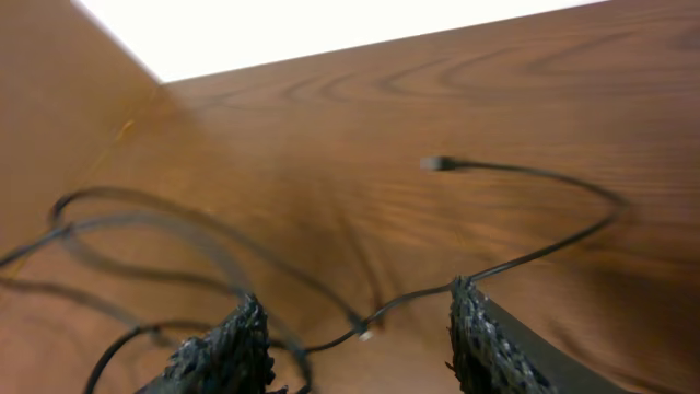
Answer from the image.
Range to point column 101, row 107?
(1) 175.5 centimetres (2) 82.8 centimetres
2
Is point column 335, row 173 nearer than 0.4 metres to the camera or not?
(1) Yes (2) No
2
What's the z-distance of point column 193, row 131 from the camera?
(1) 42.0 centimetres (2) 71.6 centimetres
2
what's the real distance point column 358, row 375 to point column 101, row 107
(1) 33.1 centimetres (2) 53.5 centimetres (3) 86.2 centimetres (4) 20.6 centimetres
3
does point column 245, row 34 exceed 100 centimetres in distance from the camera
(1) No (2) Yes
1
